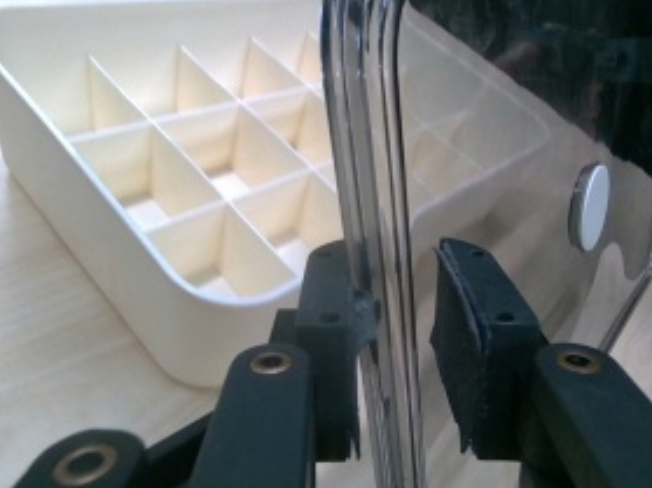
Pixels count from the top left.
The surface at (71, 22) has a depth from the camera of 10.3 in.
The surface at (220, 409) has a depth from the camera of 2.4 in.
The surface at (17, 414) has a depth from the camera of 7.7 in.
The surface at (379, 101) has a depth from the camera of 3.1 in.
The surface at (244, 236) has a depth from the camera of 9.3 in.
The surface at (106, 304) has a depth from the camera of 9.4 in.
